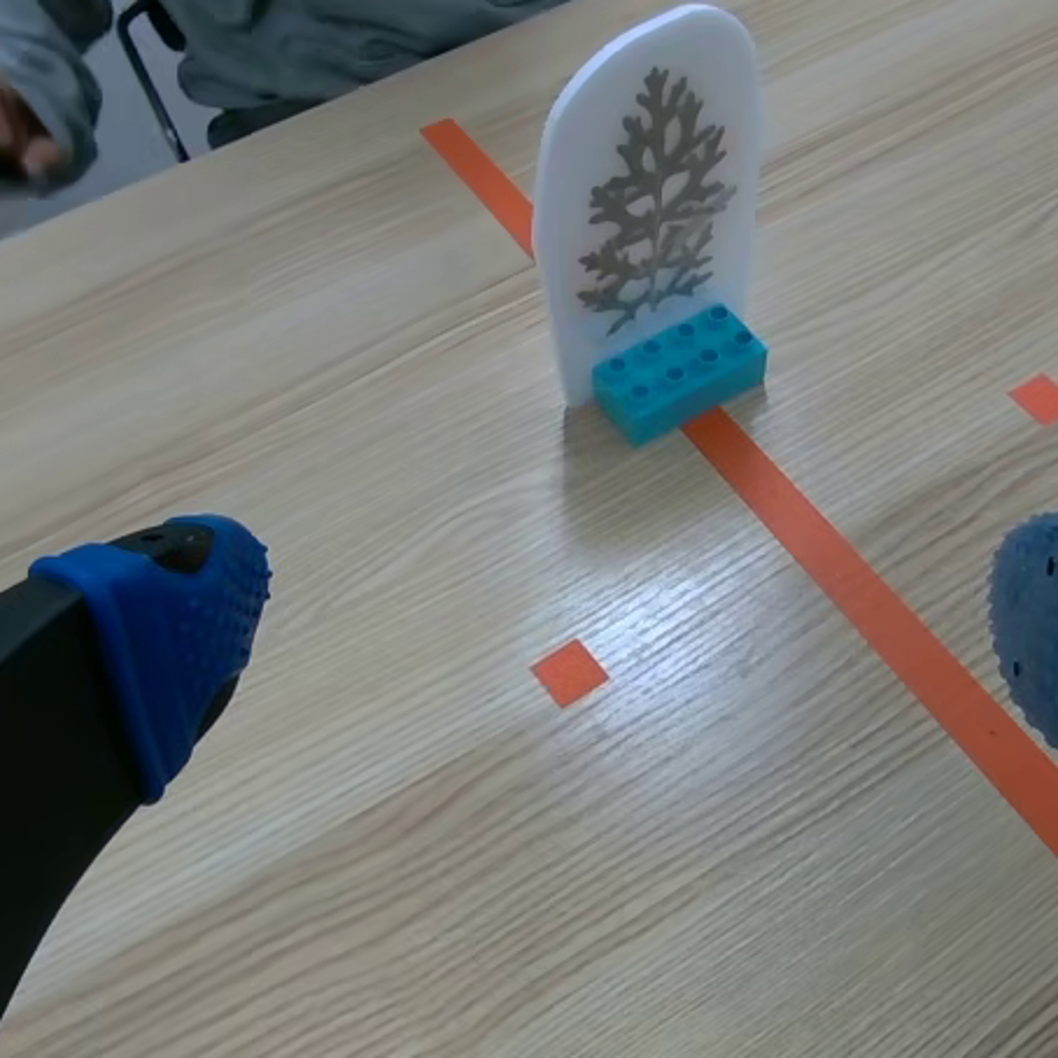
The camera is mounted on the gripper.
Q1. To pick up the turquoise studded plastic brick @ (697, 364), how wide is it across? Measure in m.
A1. Best guess: 0.035 metres.

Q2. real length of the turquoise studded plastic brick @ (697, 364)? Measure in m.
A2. Estimated 0.067 metres.

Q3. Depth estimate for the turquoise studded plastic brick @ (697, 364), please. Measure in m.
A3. Close to 0.363 metres.

